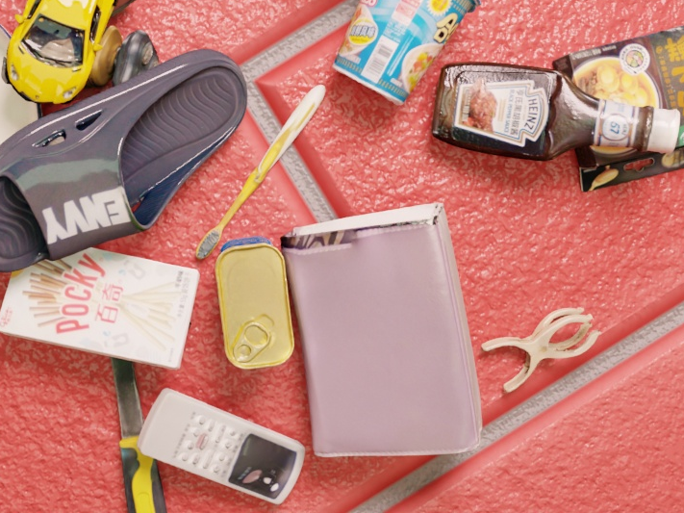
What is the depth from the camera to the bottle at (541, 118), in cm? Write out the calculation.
Opposite edges: (435, 99), (678, 134)
Actual size parallel to the image plane: about 20.9 cm
Size in the image = sqrt((678 - 435)^2 + (134 - 99)^2) = 246 px
Focal length: about 880 px
Depth = focal length * actual size / size in the image = 880 * 20.9 / 246 = 74.8 cm
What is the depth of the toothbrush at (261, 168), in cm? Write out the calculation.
Opposite edges: (324, 85), (196, 257)
Actual size parallel to the image plane: about 19.1 cm
Size in the image = sqrt((324 - 196)^2 + (257 - 85)^2) = 214 px
Depth = focal length * actual size / size in the image = 880 * 19.1 / 214 = 78.5 cm
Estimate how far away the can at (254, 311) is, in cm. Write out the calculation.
Opposite edges: (246, 238), (262, 368)
Actual size parallel to the image plane: about 11.3 cm
Size in the image = sqrt((262 - 246)^2 + (368 - 238)^2) = 131 px
Depth = focal length * actual size / size in the image = 880 * 11.3 / 131 = 75.9 cm
